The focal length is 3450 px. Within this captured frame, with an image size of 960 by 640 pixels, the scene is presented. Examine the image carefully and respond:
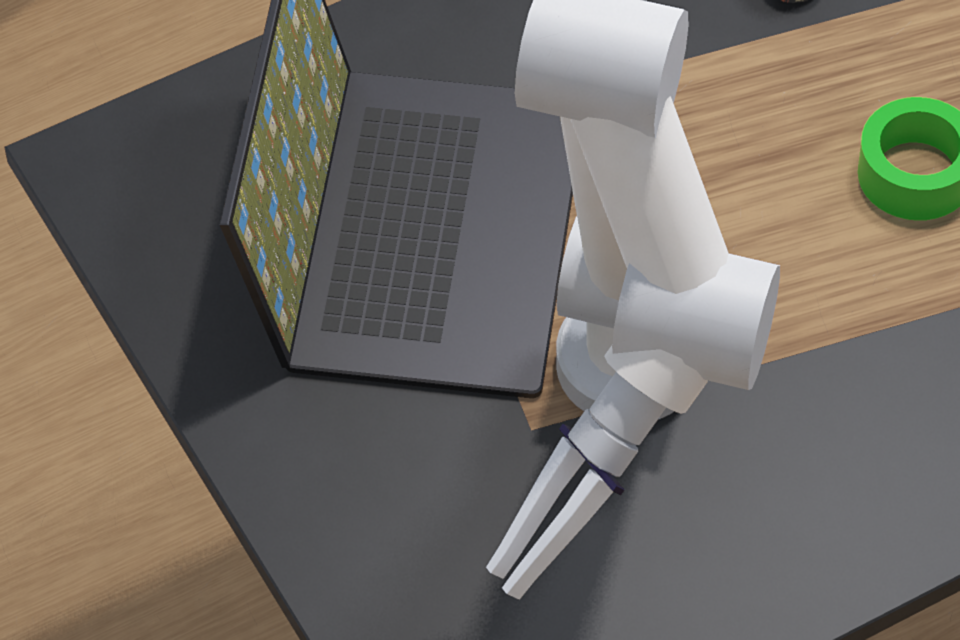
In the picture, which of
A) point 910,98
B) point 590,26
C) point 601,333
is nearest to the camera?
point 590,26

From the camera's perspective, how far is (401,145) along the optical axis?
10.779ft

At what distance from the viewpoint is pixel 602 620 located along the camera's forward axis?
9.837ft

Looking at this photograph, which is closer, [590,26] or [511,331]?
[590,26]

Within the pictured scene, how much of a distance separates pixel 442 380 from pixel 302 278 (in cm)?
16.7

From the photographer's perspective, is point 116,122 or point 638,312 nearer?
point 638,312

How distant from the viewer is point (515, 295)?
10.445ft

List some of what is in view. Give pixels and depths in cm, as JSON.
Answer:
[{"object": "laptop", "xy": [395, 218], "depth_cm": 323.6}]

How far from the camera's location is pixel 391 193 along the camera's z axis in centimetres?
325.3

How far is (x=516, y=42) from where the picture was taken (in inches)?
132.82

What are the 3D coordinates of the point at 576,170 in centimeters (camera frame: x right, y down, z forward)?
(7.7, -11.9, 275.4)

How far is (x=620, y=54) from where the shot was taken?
2.559 metres

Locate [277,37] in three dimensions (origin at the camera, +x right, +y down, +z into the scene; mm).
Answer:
(-183, -255, 3113)

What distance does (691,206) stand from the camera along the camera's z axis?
262.2cm

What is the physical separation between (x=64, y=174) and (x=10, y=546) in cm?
92.9

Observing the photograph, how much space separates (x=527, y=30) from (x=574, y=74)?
48 mm

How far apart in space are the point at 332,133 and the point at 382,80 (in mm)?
90

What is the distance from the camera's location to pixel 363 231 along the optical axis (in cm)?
322.7
